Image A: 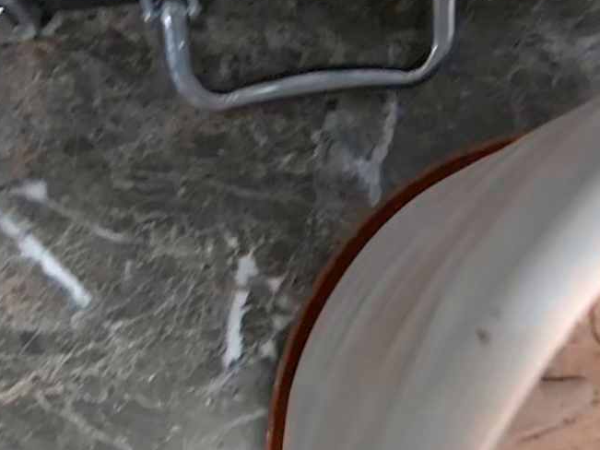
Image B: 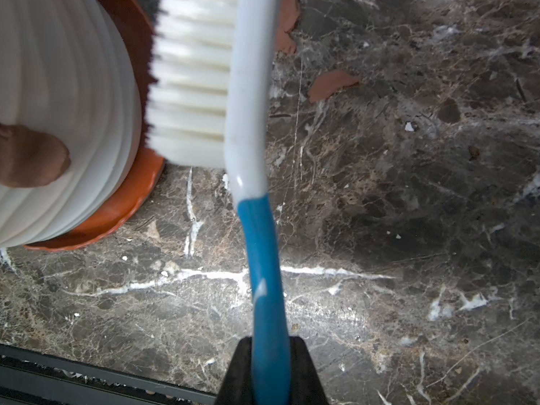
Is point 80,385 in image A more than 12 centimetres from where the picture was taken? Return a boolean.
true
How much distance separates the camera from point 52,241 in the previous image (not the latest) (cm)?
22.5 centimetres
